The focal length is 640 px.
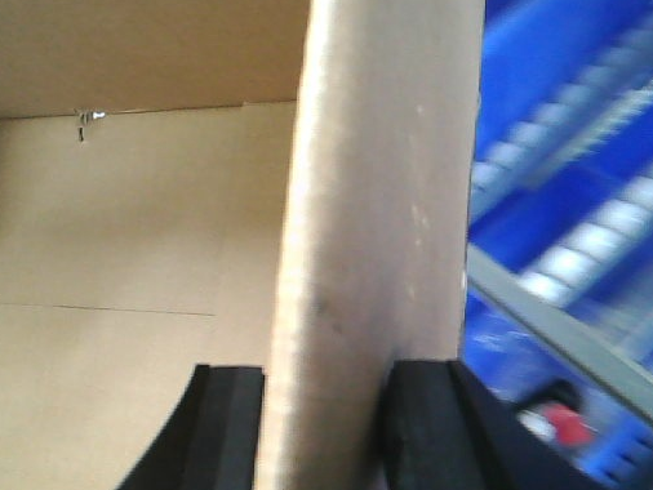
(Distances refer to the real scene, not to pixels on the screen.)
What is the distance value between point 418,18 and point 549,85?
1.891 ft

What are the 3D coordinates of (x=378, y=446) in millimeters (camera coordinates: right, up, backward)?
(9, -35, -112)

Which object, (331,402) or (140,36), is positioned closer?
(331,402)

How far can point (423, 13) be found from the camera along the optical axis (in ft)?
0.44

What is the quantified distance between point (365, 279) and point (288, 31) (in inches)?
8.87

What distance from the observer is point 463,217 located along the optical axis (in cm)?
21.0

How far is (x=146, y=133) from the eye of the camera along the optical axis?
0.40m

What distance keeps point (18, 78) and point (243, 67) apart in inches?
5.50

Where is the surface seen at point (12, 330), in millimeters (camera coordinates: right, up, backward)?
(-193, -53, -397)

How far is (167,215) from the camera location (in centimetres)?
38.6

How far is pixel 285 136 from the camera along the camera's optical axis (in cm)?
36.5

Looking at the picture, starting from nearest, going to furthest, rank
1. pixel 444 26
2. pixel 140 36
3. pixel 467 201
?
pixel 444 26 → pixel 467 201 → pixel 140 36

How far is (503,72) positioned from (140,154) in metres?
0.36

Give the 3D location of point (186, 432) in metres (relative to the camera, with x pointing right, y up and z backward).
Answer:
(-0.020, -0.027, -0.094)

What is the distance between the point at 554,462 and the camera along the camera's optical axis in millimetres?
83

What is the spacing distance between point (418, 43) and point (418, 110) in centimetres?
1.3

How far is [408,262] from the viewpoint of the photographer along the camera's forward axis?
0.13 meters

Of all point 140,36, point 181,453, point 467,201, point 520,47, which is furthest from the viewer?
point 520,47

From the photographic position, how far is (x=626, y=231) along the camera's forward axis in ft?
1.91

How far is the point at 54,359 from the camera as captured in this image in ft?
1.26

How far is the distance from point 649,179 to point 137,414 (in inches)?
19.44

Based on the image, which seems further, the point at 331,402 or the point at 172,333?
the point at 172,333

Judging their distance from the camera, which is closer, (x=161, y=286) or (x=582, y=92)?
(x=161, y=286)
